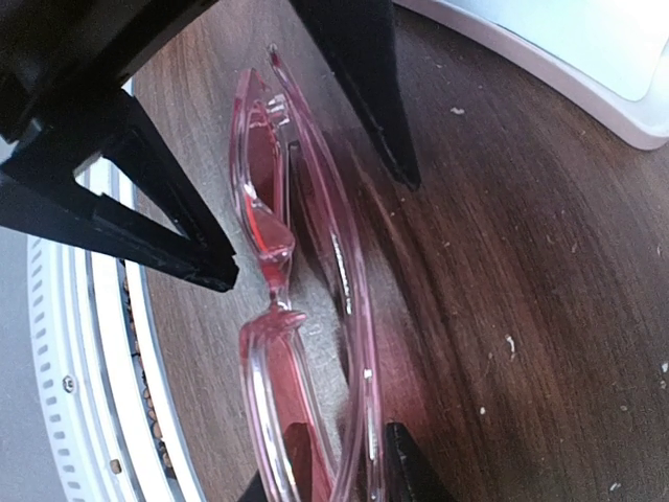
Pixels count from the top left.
### Guess how far the surface at (386, 297) is from the lens.
approx. 12 centimeters

### camera to the surface at (512, 346) distance pls
approx. 10 centimeters

### what is distance of the surface at (143, 288) to the camera
approx. 15 centimeters

### In this photo, does the surface at (483, 322) lie less than 7 centimeters from the point the shot was taken from?
no

### What is the distance between the camera and the surface at (210, 385)?
approx. 13 centimeters

### Need depth of the surface at (278, 118) from the camera.
approx. 15 centimeters

### How much distance separates the camera from the surface at (414, 56)?
approx. 13 centimeters

